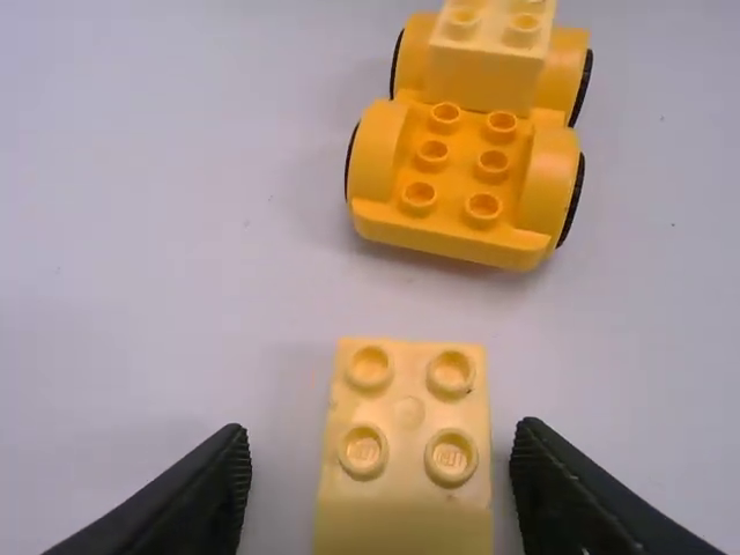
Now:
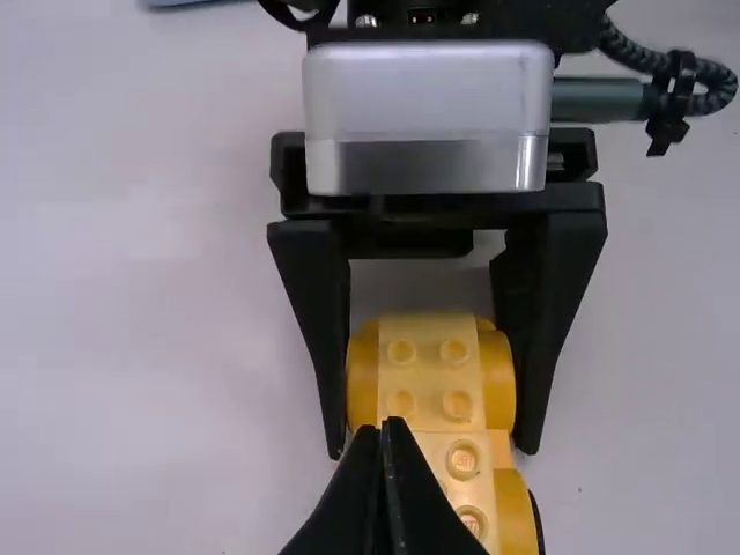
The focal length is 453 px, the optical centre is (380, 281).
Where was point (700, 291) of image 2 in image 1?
out of view
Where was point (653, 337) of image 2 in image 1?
out of view
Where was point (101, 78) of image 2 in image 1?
out of view
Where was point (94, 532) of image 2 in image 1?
[146, 161]
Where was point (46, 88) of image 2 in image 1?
out of view
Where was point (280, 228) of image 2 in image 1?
moved
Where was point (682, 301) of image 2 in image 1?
out of view
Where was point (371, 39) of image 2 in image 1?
moved
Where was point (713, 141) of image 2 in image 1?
out of view
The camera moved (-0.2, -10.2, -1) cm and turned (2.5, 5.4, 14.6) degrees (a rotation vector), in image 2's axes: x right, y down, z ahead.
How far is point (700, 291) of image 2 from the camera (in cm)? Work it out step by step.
Same point in image 1: out of view, so can't triangulate
Depth by eye ≈ 18.9 cm
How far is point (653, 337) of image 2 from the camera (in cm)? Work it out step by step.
Same point in image 1: out of view, so can't triangulate
Depth by eye ≈ 18.0 cm
